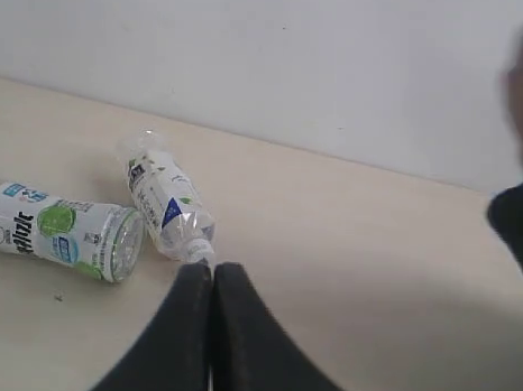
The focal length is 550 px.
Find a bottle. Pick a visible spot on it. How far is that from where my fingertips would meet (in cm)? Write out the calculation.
Where the fingertips would meet: pixel (216, 305), depth ≈ 12.0 cm
Bottle: pixel (94, 239), depth ≈ 49.0 cm
Forward = object depth - fingertip depth = 49.0 - 12.0 = 37.0 cm
Right of the fingertips ≈ -10.3 cm
Down from the fingertips ≈ 4.5 cm
Straight-line distance = √(forward² + right² + down²) = √(37.0² + (-10.3)² + 4.5²) = 38.7 cm
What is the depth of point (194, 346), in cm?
8.4
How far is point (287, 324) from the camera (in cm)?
49.3
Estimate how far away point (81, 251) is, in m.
0.49
